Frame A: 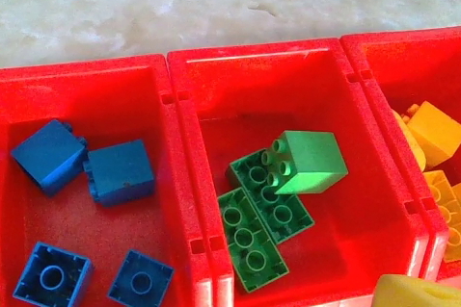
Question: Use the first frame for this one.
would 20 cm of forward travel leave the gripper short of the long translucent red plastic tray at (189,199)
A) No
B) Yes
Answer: A)

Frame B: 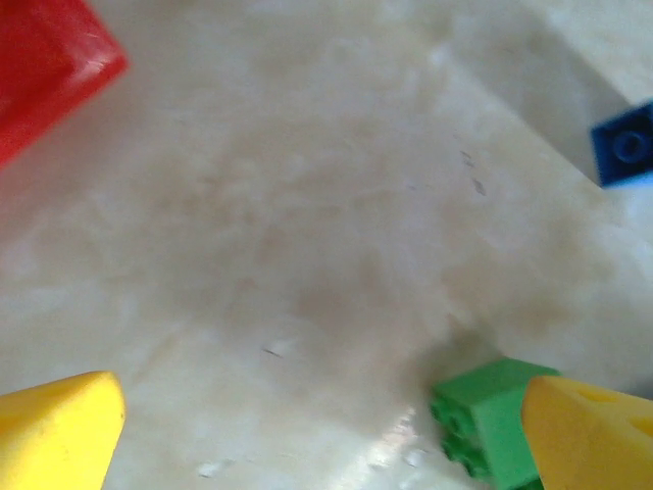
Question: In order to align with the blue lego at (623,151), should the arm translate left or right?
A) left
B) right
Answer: B)

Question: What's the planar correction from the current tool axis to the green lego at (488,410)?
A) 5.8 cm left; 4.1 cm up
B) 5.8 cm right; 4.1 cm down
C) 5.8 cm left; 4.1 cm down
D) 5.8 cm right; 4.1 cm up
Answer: B)

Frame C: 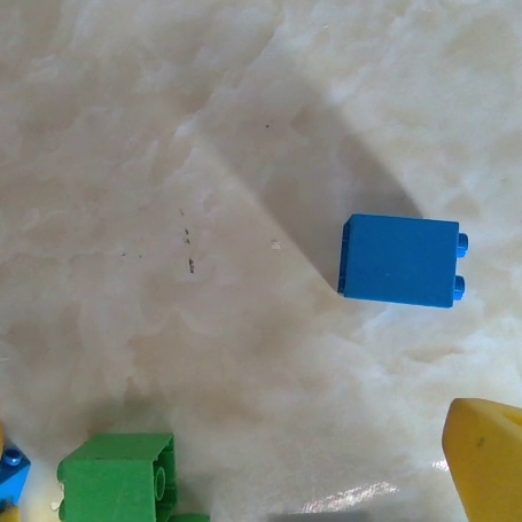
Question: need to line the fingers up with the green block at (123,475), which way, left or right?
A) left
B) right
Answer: A)

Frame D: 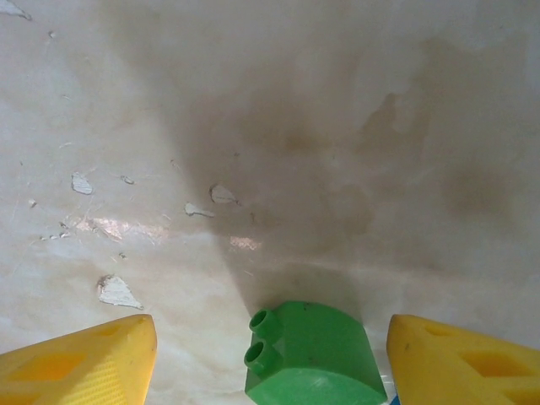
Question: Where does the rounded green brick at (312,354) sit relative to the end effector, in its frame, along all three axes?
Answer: 1.2 cm right; 1.0 cm down; 0.0 cm forward.

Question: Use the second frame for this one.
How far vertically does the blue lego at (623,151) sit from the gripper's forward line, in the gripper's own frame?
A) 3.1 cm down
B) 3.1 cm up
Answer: B)

